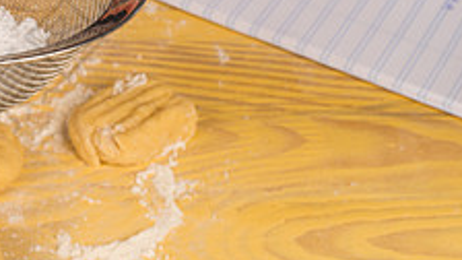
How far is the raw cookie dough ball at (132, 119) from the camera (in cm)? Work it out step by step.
Opposite edges: (65, 124), (197, 124)
Actual size ≈ 5.2 cm
Size in pixels = 197 - 65 = 132 px
Focal length ≈ 1820 px
Depth = focal length * actual size / size in pixels = 1820 * 5.2 / 132 = 71.7 cm
